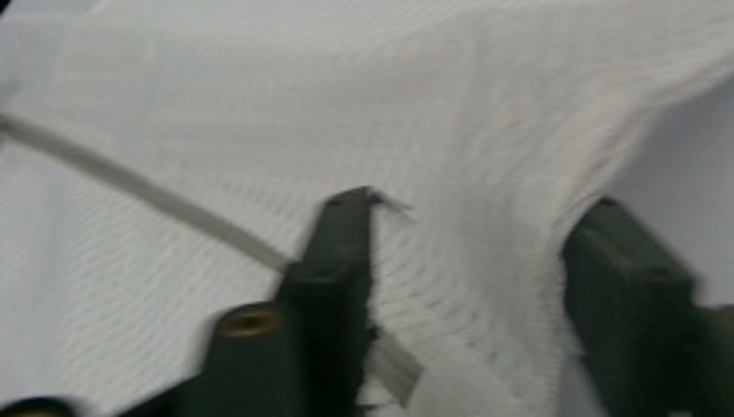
How far off is the strip at pixel 139,192 from whoever took this picture in cm? Leave out the unit.
26.0
From the camera, how far is point 715,368 in cm? Leave out the unit.
6.1
What distance separates point 126,330 from the camera in cm? Leave out the unit.
23.0
depth of point 526,347
Give it in cm. Leave out the unit.
12.7
Estimate depth: point 126,124. Give it in cm. Leave out the unit.
28.6
Give me the depth of point 443,337. Give it in cm. Leave out the unit.
15.2
How far from the camera would you say point 230,101 is in cm? Leave out the unit.
24.5
